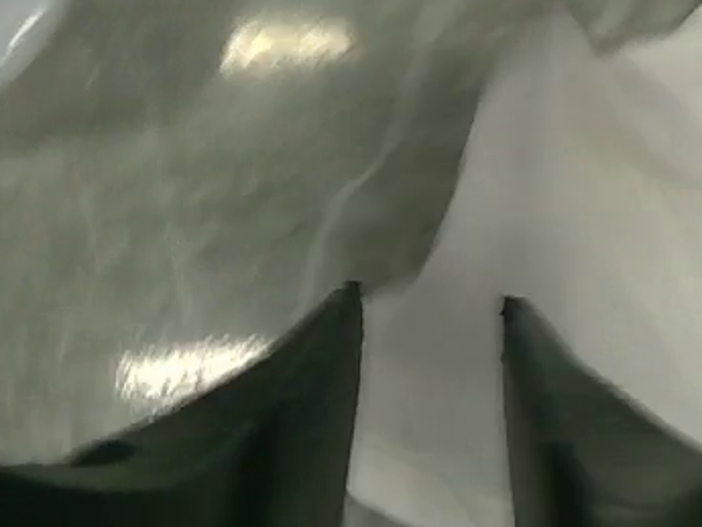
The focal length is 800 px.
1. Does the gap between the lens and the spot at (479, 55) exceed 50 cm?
No.
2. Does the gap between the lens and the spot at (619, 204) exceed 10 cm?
Yes.
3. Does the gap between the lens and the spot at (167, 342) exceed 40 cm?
No.
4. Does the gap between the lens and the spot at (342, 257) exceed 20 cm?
Yes.
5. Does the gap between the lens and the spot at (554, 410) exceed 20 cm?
No.
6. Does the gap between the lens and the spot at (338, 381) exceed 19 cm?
No.
